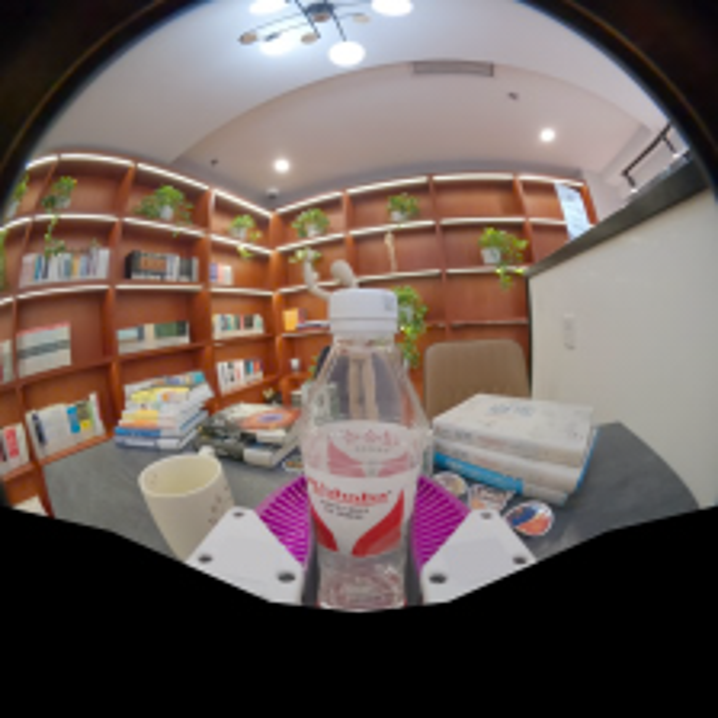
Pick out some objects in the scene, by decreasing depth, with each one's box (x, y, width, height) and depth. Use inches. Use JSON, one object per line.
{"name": "green potted plant", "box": [292, 208, 38, 29], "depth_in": 92.0}
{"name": "wooden bookshelf", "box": [0, 151, 596, 301], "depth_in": 87.5}
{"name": "green potted plant", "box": [394, 285, 32, 84], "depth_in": 87.1}
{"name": "green potted plant", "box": [228, 215, 32, 25], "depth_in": 84.0}
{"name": "green potted plant", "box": [388, 192, 32, 29], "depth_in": 83.2}
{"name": "green potted plant", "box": [478, 228, 51, 60], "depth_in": 74.0}
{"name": "green potted plant", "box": [135, 186, 57, 38], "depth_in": 50.9}
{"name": "brown chair", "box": [423, 340, 106, 80], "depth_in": 37.8}
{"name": "book", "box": [433, 394, 160, 74], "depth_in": 11.7}
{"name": "round sticker", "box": [503, 500, 52, 35], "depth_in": 9.1}
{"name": "book", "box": [433, 430, 163, 64], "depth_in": 9.1}
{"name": "white mug", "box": [138, 446, 96, 115], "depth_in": 6.6}

